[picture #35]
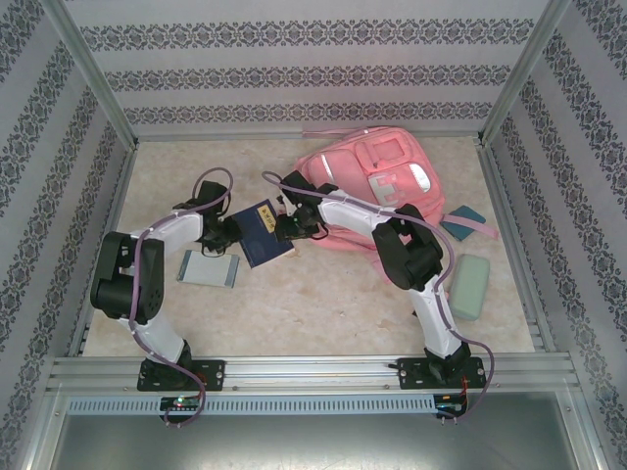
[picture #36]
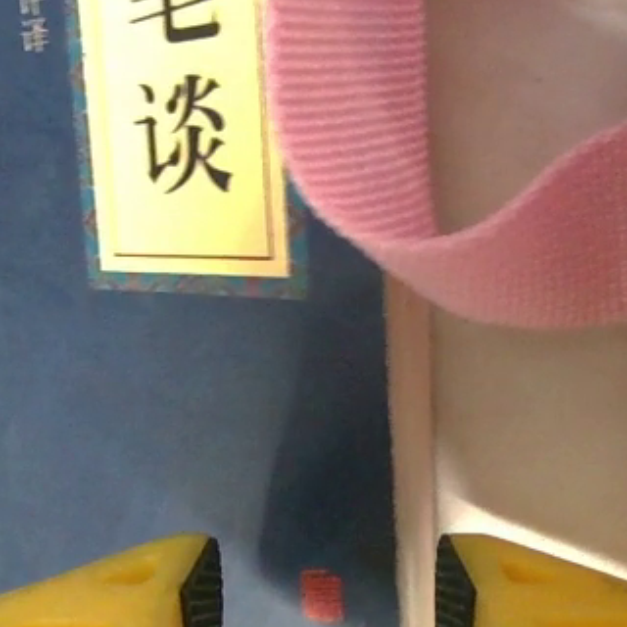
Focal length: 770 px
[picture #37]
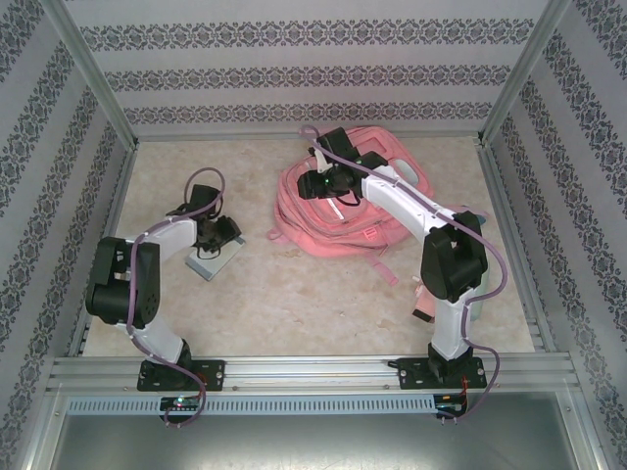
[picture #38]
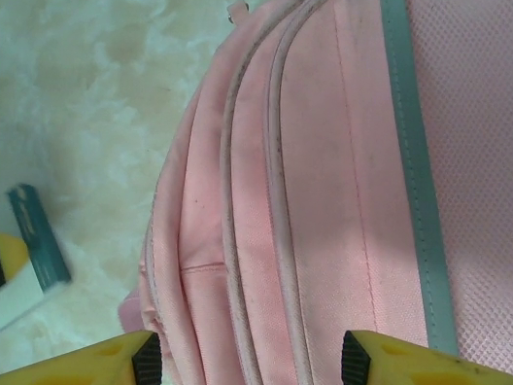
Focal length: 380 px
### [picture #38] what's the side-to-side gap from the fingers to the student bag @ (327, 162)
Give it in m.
0.033 meters right

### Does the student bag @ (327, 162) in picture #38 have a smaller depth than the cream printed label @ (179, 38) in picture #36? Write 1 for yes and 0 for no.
0

